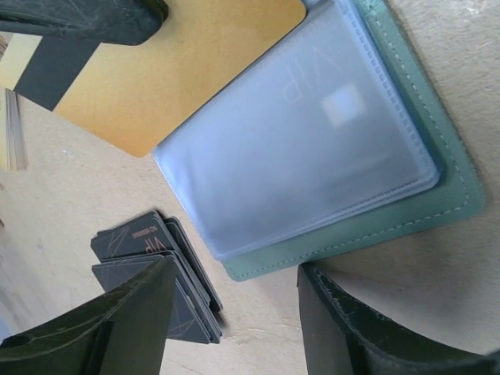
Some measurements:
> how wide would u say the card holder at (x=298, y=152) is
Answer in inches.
2.1in
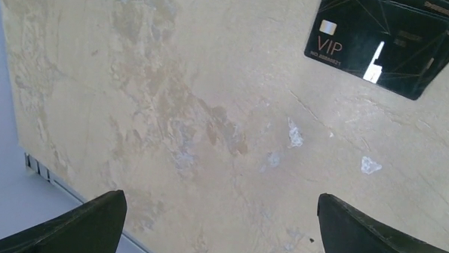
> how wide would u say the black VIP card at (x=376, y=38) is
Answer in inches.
2.1in
